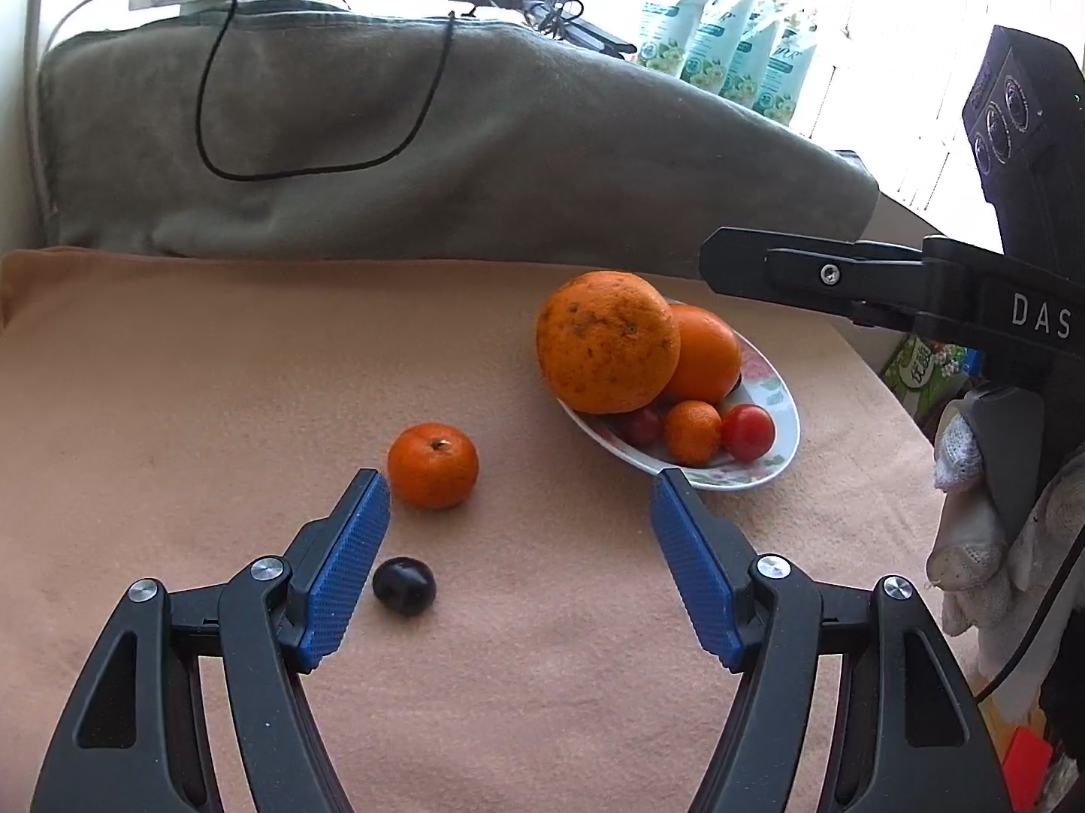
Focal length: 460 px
How much distance lies between the flowered white plate at x=760, y=386 and the rough large orange at x=605, y=332, point to point (millimetres)? Digits only.
163
Before the grasp: does the rough large orange at x=605, y=332 fit within a 50 millimetres grip aperture? Return a boolean.
false
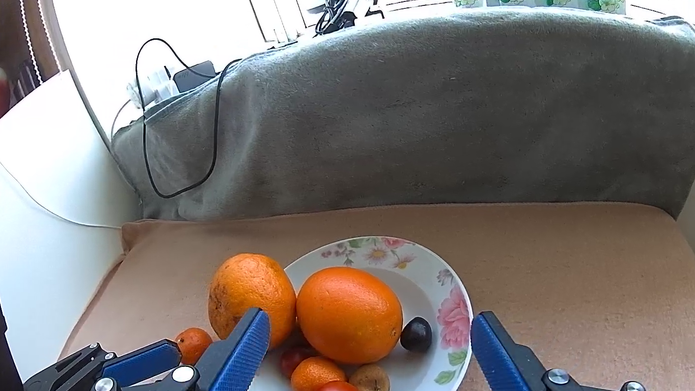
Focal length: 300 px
How much distance lies between the rough large orange at x=347, y=312 and the flowered white plate at x=424, y=382, point to point (millimetres)? Digits only.
66
